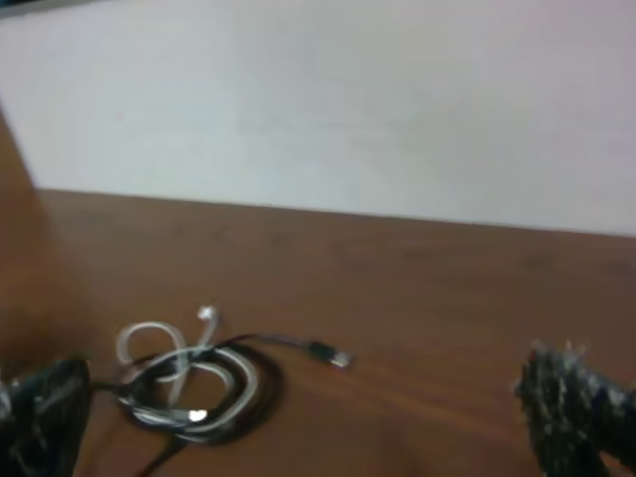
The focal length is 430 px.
Can you estimate how far pixel column 518, row 114 is from pixel column 361, row 171? (Unit: inches)
=> 8.6 in
Distance of pixel column 618, row 220 from camera < 10 in? Yes or no?
=> No
For this image, determine the depth of pixel column 361, row 171. (Unit: inches)
=> 25.2 in
